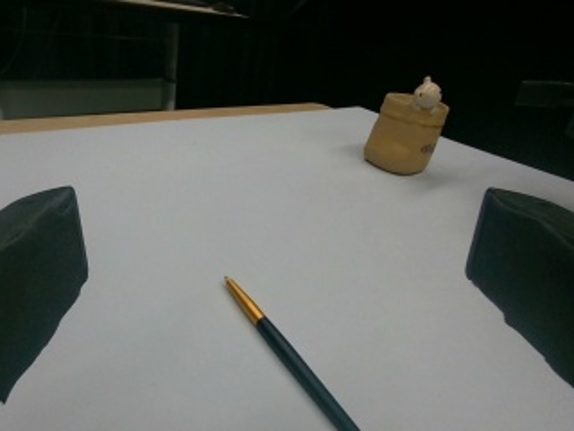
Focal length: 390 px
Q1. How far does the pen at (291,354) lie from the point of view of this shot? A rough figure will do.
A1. 7 inches

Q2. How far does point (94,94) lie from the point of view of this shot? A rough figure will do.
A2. 65 inches

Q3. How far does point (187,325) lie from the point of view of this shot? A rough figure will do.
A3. 8 inches

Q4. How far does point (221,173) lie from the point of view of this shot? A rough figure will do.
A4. 15 inches

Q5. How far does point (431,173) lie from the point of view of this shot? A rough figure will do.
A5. 20 inches

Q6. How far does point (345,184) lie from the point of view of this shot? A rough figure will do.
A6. 16 inches

